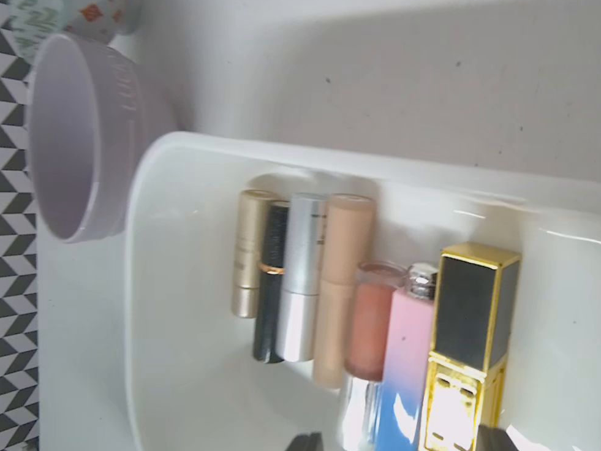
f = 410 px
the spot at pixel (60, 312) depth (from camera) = 48.0 centimetres
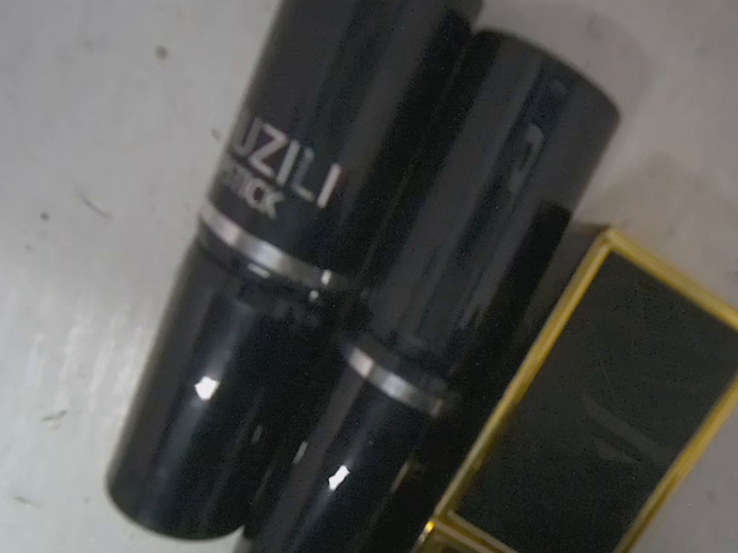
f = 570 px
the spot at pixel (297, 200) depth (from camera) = 7.0 centimetres
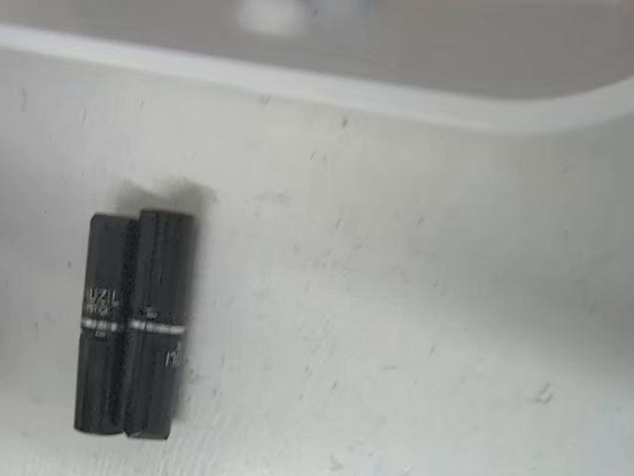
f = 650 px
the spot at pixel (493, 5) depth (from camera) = 20.9 centimetres
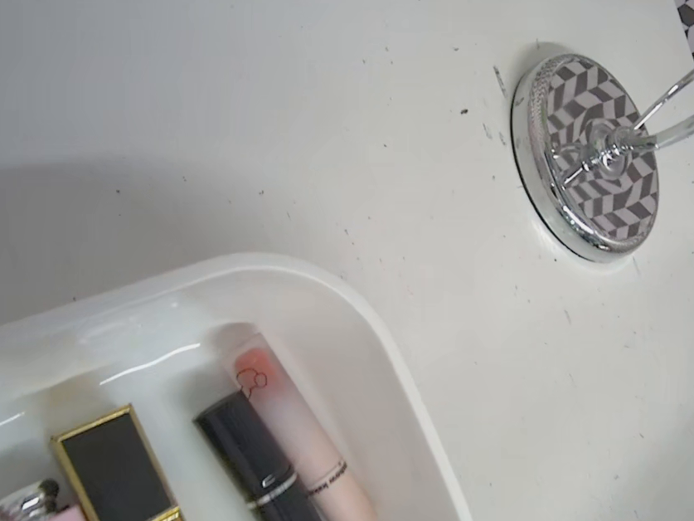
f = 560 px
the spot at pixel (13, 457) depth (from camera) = 22.1 centimetres
